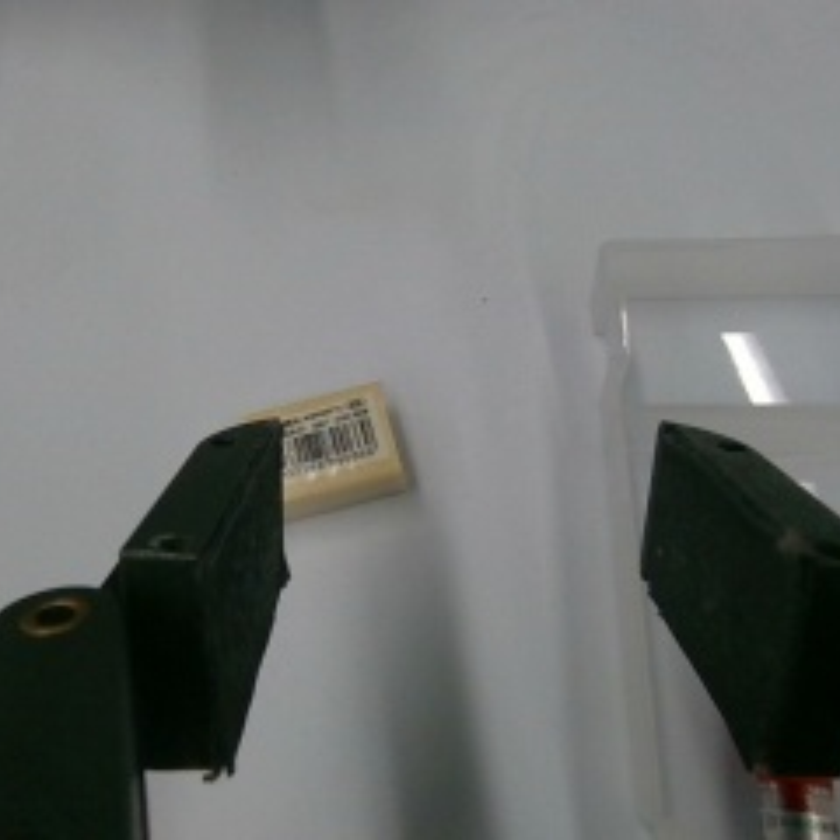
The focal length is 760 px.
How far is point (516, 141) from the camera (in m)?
0.214
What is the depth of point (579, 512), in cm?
16.4
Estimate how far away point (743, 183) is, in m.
0.201
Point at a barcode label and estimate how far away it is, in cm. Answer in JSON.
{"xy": [341, 449], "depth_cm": 16.2}
